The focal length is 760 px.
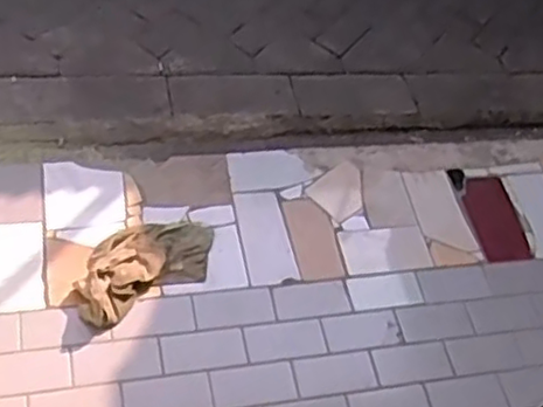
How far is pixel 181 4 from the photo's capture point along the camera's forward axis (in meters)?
2.464

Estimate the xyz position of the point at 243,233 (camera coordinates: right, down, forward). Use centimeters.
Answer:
(-7.3, 7.8, 199.3)

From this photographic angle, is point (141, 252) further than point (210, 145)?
No

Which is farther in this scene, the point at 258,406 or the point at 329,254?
the point at 329,254

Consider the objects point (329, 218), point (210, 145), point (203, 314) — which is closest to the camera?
point (203, 314)

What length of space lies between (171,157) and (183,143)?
11.4cm

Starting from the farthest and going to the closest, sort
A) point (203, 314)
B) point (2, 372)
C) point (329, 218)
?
point (329, 218)
point (203, 314)
point (2, 372)

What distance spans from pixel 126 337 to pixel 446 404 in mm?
775

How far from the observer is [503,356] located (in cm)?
189.1

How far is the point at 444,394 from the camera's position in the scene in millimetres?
1829

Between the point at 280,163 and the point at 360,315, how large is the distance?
1.613 ft

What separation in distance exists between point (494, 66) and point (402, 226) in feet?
2.820

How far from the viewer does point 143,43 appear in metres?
2.372

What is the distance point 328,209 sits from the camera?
6.845ft

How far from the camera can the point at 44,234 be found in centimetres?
187.6

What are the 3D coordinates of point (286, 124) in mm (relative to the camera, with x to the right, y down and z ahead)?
(47, -242, 2341)

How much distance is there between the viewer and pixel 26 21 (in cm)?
231.2

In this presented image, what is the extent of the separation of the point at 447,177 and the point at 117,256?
98.9 cm

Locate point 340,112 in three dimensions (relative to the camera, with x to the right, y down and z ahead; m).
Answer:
(0.217, -0.285, 2.399)

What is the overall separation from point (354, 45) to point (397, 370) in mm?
1146

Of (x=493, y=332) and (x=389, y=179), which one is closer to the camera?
(x=493, y=332)

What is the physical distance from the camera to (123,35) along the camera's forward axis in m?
2.368

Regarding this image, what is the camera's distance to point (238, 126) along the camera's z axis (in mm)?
2317
